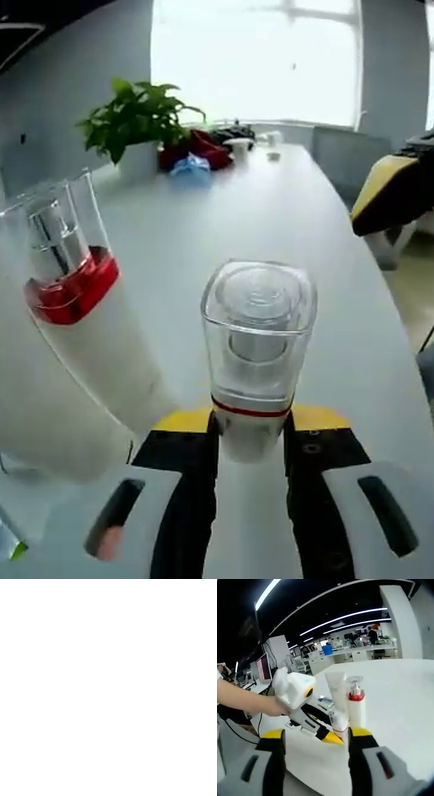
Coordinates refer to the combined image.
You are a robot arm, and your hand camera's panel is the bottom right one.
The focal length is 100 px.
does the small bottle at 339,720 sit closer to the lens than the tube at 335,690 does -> yes
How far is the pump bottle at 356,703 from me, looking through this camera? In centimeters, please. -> 21.2 cm
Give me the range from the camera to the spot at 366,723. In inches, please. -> 10.9 in
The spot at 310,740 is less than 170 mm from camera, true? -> no
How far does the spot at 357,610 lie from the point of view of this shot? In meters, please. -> 3.092 m
